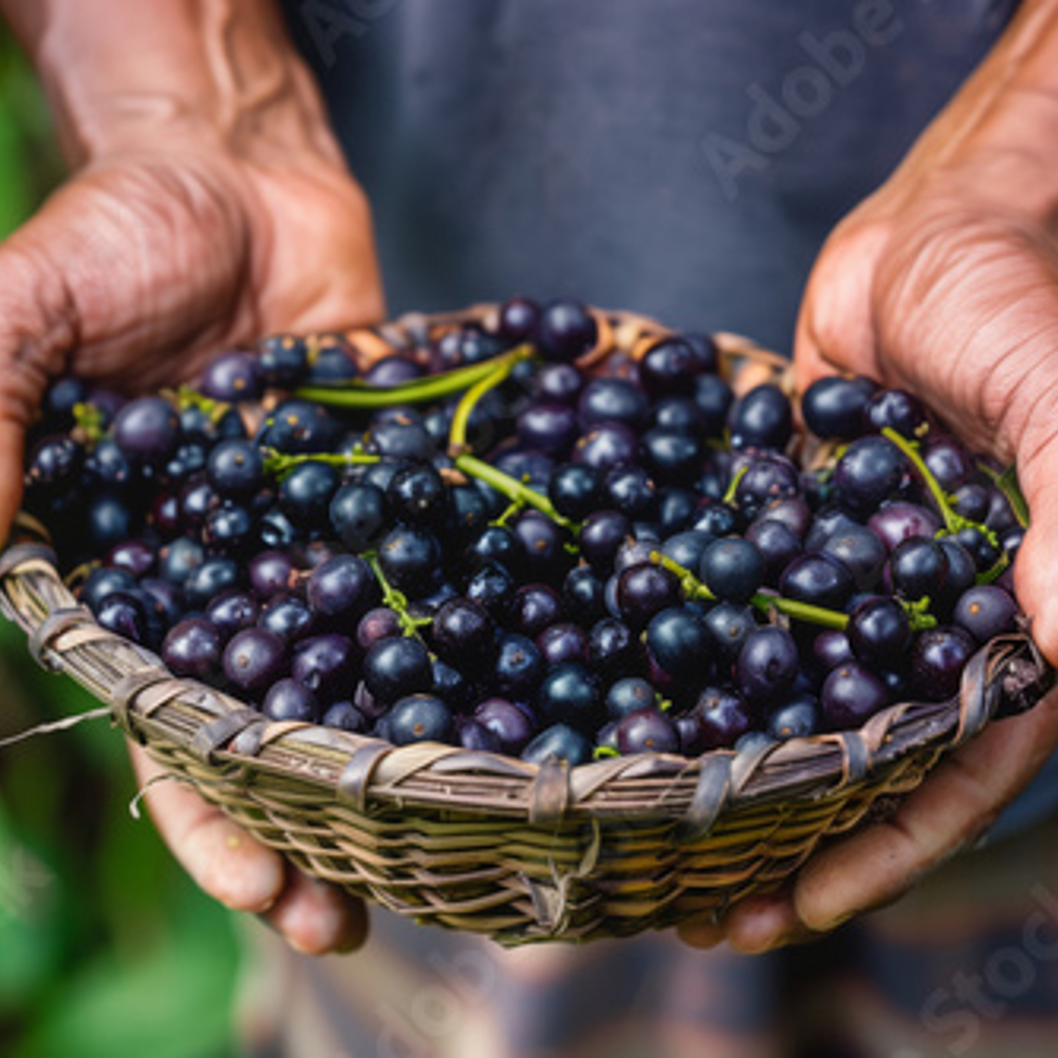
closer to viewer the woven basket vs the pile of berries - the woven basket
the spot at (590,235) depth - 758 mm
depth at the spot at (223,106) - 729 mm
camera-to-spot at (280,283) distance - 698 mm
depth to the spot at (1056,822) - 678 mm
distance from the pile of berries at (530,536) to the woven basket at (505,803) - 111 mm
